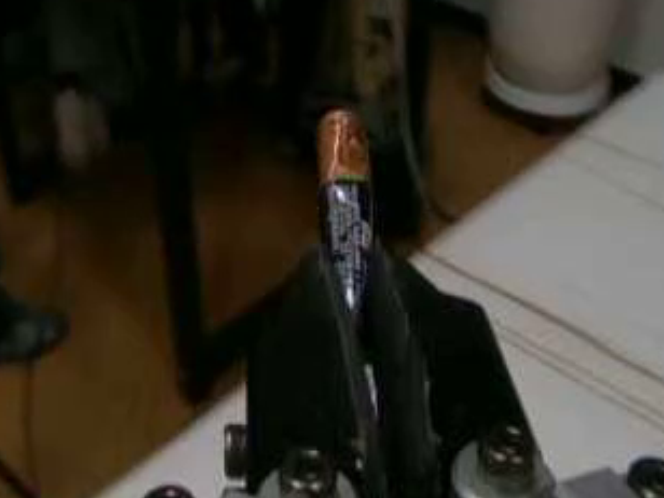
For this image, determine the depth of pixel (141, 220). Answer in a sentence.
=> Its depth is about 1.88 m.
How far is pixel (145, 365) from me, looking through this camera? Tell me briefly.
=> 1.51 m, roughly.
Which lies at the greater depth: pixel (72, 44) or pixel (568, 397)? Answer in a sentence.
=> Pixel (72, 44) is more distant.
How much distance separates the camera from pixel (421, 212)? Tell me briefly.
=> Estimated at 1.91 m.
